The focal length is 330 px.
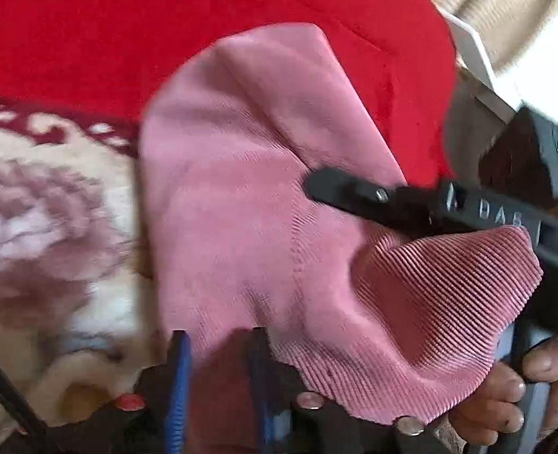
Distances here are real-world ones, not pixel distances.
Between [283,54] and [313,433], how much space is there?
0.191 meters

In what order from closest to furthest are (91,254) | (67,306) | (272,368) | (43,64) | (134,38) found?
(272,368)
(67,306)
(91,254)
(43,64)
(134,38)

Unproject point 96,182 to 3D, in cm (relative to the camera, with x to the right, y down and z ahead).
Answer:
(-13.3, -3.5, 21.5)

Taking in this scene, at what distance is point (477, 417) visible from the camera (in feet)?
0.394

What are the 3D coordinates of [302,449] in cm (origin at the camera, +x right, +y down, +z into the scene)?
(0.8, 5.0, 6.3)

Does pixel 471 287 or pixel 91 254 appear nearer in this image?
pixel 471 287

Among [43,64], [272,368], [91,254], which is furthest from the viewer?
[43,64]

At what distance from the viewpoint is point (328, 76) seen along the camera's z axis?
17.5 cm

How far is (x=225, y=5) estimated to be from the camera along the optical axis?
0.371 m

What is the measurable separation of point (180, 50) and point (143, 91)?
7.3cm

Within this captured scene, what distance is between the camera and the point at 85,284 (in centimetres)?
16.0

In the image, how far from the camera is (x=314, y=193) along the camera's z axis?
155 mm

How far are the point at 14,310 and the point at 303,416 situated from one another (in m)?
0.147

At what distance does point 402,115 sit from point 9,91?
624 mm

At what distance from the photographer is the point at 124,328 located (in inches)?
6.14

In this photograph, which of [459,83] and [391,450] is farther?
[459,83]

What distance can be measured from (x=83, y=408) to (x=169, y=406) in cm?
8.4

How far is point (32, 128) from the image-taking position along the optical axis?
0.688ft

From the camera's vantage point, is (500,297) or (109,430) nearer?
(109,430)

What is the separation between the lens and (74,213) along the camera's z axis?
187 mm

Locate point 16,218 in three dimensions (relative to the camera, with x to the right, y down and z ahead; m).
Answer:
(-0.157, -0.009, 0.155)

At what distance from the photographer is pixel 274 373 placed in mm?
88

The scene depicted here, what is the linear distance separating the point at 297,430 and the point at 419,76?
71.7cm
